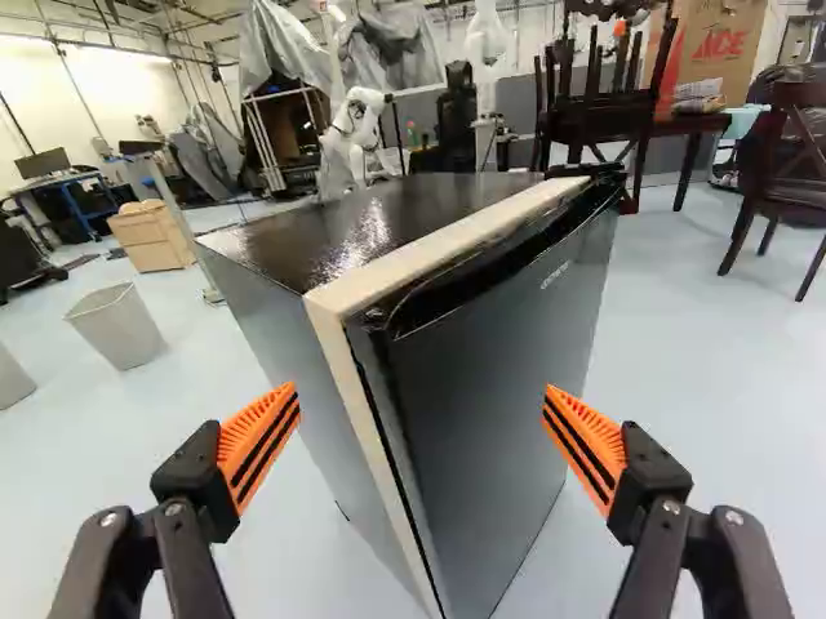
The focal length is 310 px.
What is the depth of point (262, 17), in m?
3.81
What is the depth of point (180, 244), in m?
2.75
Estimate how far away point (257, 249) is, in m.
0.33
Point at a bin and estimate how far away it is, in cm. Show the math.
Position in the image: (110, 316)
Edges: (94, 292), (135, 366)
Size in the image = sqrt((135 - 94)^2 + (366 - 292)^2) = 85 px
True size ≈ 40.9 cm
Distance from the camera = focal length * true size / size in the image = 310 * 40.9 / 85 = 149.2 cm
